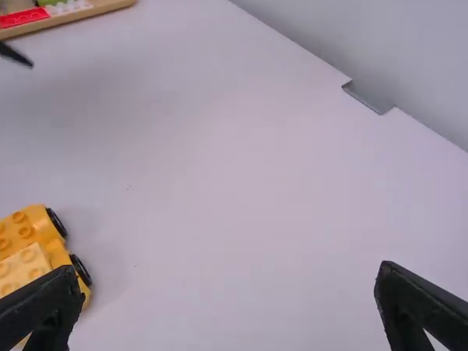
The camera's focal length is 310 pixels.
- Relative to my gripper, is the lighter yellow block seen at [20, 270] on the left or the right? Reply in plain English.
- To reach the lighter yellow block seen at [20, 270], the hand has to go left.
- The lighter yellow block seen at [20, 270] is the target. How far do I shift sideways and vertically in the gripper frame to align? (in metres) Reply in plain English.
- To line the gripper up with the lighter yellow block seen at [20, 270] in its own frame, it should move 0.13 metres to the left and 0.07 metres down.
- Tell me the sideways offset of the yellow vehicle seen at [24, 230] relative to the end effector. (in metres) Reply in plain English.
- To line the gripper up with the yellow vehicle seen at [24, 230], it needs to move 0.15 metres to the left.
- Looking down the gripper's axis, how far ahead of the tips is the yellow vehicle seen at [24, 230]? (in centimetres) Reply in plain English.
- Only counting the approach direction, the yellow vehicle seen at [24, 230] is forward of the fingertip plane by 11 centimetres.
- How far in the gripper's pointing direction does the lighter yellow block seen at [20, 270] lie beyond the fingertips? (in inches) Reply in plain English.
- Projected onto the approach axis, the distance from the fingertips to the lighter yellow block seen at [20, 270] comes to 3 inches.
